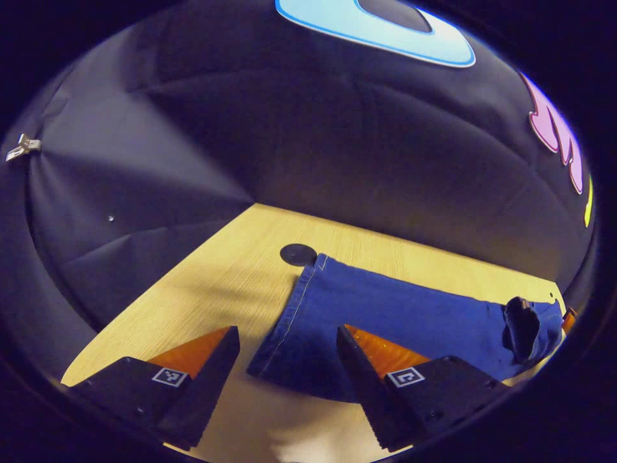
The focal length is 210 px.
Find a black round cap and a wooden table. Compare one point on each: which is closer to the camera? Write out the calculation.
Black round cap: pixel (297, 253), depth ≈ 29.3 cm
Wooden table: pixel (213, 276), depth ≈ 23.8 cm
Depths: 23.8 < 29.3
Answer: wooden table
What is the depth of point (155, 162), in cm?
30.2
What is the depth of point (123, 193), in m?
0.293
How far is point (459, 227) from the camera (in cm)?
28.4
